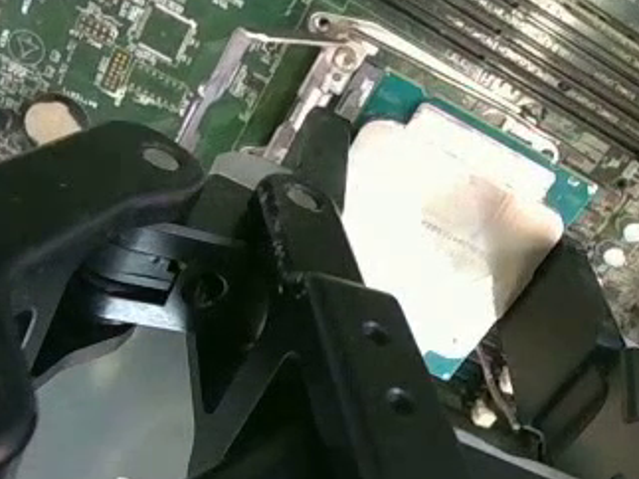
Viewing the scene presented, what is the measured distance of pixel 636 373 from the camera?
4.47 inches

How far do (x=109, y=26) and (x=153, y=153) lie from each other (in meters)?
0.19

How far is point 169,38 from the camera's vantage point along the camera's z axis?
277 mm

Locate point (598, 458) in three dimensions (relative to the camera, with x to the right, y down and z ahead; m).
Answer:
(0.039, 0.030, 0.105)

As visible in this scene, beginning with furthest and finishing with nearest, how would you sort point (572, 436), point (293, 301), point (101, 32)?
point (101, 32) > point (572, 436) > point (293, 301)

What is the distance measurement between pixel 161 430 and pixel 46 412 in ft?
0.12

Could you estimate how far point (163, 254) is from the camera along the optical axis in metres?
0.10

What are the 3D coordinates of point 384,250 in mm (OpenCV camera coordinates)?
(12, 2, 145)

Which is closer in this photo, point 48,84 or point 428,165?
point 428,165

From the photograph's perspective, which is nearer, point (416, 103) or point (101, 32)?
point (416, 103)

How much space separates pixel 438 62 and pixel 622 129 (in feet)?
0.24

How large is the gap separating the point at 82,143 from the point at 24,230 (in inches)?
0.84

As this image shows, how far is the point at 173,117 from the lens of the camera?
291 mm

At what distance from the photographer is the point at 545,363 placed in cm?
13.4

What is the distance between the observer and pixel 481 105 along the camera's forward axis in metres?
0.28

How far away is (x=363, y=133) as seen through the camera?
0.14 m

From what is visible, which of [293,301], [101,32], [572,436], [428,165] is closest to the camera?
[293,301]

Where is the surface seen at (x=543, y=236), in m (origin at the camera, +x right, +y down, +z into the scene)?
(0.041, -0.001, 0.142)

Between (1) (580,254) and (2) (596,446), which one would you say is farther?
(1) (580,254)

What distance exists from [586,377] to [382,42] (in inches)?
6.83

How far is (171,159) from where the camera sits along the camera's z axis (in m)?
0.11

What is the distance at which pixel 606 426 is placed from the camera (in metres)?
0.11
